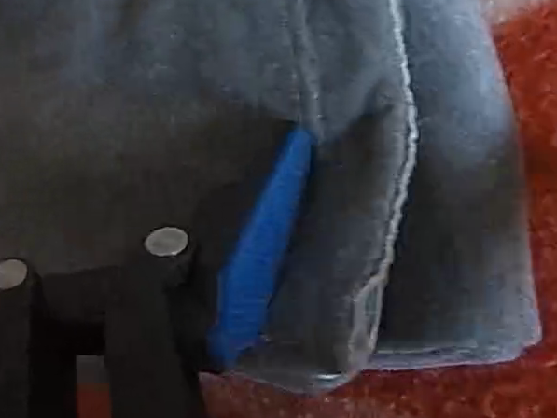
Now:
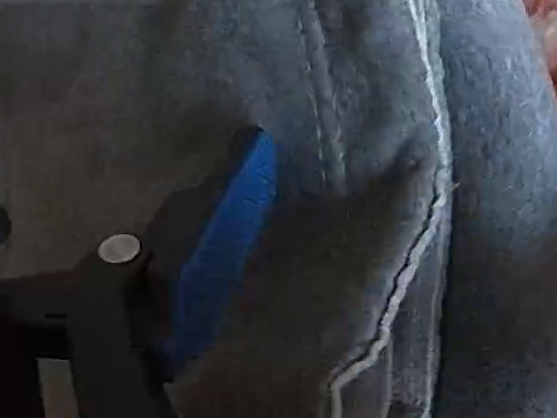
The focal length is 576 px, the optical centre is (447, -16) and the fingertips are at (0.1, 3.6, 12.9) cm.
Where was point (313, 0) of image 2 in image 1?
out of view
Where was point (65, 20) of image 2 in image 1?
out of view
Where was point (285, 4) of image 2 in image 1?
out of view
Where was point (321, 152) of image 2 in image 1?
[296, 93]
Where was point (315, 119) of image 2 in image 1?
[291, 63]
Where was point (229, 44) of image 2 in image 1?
out of view
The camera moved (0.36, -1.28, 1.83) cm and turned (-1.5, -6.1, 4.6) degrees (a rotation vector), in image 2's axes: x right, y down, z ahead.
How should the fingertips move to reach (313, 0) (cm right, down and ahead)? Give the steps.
Match in image 1: out of view, so can't triangulate
Depth ≈ 11.6 cm
Right of the camera = (x - centre x) × depth / focal length = (313 - 447) × 11.6 / 576 = -2.7 cm
Down from the camera = (y - centre y) × depth / focal length = (0 - (-16)) × 11.6 / 576 = 0.3 cm
Offset = (right, down, depth) - fingertips = (-2.7, 0.3, 11.6) - (0.1, 3.6, 12.9) = (-2.8, -3.3, -1.3) cm
Between the fingers? no
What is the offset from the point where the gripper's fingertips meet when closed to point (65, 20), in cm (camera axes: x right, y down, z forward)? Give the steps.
Match in image 1: out of view, so can't triangulate
Depth ≈ 18.7 cm
Right of the camera ≈ -14.8 cm
Down from the camera ≈ 1.4 cm
Offset = (right, down, depth) - fingertips = (-14.8, 1.4, 18.7) - (0.1, 3.6, 12.9) = (-14.9, -2.2, 5.8) cm
Between the fingers? no
